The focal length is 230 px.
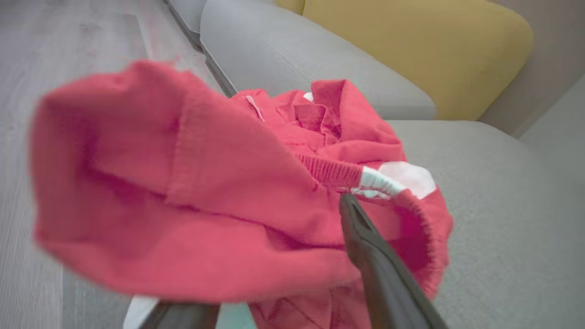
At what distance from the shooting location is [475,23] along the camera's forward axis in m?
0.662

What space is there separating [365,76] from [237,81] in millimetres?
519

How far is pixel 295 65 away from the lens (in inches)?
25.32

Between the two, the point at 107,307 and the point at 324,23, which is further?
the point at 324,23

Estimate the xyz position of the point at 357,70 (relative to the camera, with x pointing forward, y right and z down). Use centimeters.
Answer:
(69.5, 19.9, -29.3)

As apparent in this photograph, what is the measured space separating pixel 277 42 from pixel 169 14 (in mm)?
1788

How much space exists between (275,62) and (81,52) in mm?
1053

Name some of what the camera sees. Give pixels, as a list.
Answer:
- yellow cushion (411, 60)
- red clothing (219, 192)

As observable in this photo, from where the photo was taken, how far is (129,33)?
140.7 centimetres

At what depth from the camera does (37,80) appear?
32.25 inches

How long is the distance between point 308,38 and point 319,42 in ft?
0.144

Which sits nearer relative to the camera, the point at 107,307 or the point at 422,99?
the point at 107,307

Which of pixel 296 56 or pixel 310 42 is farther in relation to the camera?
pixel 310 42

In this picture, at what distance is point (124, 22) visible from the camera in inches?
59.92

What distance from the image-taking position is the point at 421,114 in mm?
692

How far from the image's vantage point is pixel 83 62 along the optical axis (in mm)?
998

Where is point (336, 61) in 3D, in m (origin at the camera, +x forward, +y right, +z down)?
(0.704, 0.137, -0.323)

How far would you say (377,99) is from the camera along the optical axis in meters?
0.588
